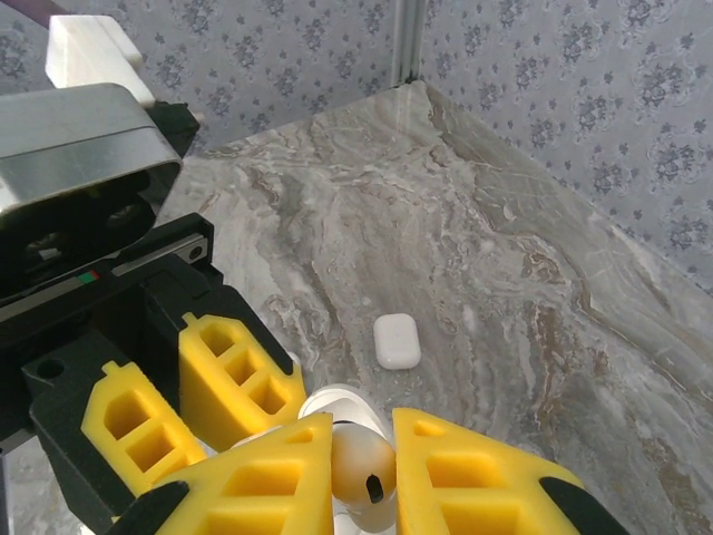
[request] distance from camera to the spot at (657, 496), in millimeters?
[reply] 366mm
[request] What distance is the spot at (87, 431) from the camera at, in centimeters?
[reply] 10.8cm
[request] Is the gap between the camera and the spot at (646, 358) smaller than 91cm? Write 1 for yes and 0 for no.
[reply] 1
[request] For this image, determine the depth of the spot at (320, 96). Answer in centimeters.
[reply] 78.3cm
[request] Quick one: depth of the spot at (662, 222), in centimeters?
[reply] 53.0cm
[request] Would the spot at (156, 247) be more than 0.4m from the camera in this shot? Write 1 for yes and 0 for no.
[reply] 0
